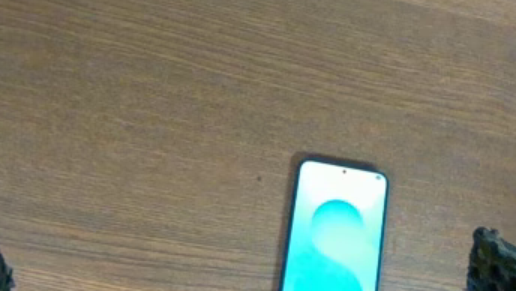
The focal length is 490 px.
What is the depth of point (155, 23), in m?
0.41
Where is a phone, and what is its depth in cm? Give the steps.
Pixel: (335, 236)
Edges: (286, 258), (378, 268)
Span in the image = sqrt((378 - 286)^2 + (268 - 258)^2) = 93 px
Actual span ≈ 7.4 cm
Distance = focal length * actual span / span in the image = 490 * 7.4 / 93 = 39.0 cm
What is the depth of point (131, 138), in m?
0.39
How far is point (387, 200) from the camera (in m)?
0.40
